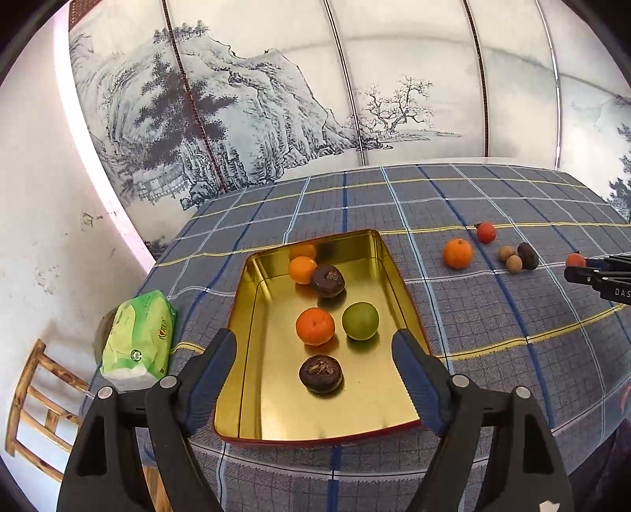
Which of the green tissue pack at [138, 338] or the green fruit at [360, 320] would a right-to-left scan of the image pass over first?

The green fruit

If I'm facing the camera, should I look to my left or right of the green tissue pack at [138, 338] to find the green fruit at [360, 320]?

Left

